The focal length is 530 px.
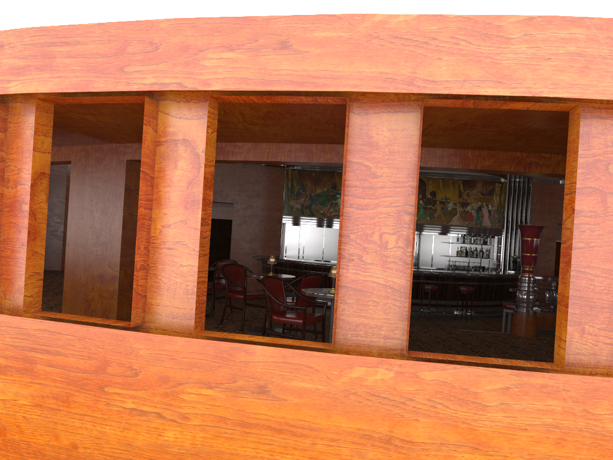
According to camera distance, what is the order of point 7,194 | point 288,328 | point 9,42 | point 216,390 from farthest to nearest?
point 288,328 > point 7,194 > point 9,42 > point 216,390

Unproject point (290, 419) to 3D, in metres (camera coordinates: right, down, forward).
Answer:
(-0.09, 1.03, 3.00)

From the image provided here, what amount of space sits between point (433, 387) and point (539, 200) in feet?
43.6

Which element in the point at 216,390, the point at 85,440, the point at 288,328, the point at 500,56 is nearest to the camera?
the point at 500,56

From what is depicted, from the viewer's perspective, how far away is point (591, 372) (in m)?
3.02

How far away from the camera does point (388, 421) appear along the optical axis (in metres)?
2.92

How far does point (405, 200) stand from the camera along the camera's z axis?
312 cm

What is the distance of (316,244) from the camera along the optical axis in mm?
15277

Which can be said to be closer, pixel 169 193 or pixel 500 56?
pixel 500 56

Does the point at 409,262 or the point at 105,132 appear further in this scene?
the point at 105,132

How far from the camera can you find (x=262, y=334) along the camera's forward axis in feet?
21.5

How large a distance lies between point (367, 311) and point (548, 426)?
1.13m

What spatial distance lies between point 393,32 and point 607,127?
4.38 feet

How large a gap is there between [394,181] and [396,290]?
0.65 meters

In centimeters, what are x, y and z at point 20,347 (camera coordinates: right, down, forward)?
(-186, 72, 346)

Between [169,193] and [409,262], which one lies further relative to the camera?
[169,193]

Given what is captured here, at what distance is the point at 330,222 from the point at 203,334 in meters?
11.9

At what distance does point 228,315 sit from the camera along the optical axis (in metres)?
7.93

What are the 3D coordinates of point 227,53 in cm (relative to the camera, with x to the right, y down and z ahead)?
(-46, -108, 311)

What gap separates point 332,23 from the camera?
298 cm

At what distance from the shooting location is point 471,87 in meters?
2.88

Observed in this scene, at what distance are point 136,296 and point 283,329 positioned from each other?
2505 millimetres

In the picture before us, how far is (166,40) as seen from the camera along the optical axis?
10.5 ft
